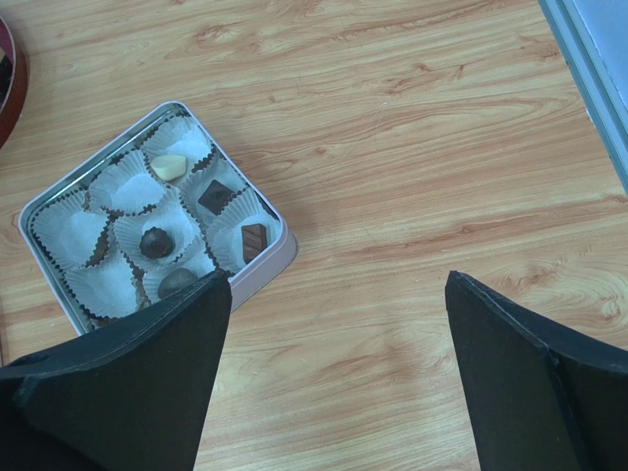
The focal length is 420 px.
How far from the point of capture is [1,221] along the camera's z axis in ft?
1.495

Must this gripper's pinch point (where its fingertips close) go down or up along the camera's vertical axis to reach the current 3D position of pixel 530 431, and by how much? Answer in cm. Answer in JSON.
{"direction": "down", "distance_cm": 2.2}

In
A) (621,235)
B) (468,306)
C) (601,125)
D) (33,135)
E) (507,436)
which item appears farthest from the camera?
(33,135)

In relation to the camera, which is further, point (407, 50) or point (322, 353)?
point (407, 50)

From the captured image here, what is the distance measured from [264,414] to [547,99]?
39.5cm

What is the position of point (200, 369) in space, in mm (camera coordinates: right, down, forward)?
(-32, 38, 120)

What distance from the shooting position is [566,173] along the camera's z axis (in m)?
0.375

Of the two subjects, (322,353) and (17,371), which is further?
(322,353)

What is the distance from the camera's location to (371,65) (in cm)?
44.5

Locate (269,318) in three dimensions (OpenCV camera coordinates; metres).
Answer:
(-0.039, 0.073, 0.378)

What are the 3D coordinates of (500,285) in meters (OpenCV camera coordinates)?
(0.161, 0.043, 0.354)

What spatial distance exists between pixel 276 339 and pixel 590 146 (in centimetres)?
34.1

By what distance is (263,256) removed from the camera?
1.123 ft

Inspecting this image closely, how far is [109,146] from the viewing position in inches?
15.66

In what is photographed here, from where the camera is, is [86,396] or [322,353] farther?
[322,353]

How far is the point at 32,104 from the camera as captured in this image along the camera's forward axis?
500 mm

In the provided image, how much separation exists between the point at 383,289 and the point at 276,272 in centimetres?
9.6

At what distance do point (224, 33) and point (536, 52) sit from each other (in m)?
0.344

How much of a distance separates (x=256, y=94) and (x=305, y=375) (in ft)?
0.958

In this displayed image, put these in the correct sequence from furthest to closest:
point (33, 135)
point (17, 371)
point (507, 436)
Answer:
point (33, 135) > point (507, 436) > point (17, 371)

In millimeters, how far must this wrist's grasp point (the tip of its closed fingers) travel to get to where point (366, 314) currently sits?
225

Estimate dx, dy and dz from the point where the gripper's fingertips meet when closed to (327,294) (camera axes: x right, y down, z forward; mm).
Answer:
(4, 35, 227)

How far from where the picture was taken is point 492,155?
392 millimetres

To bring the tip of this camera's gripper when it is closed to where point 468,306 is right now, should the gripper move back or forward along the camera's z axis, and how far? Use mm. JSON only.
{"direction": "back", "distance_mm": 30}

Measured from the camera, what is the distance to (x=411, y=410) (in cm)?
33.6

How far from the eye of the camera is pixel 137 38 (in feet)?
1.667

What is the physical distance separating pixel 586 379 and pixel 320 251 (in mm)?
330
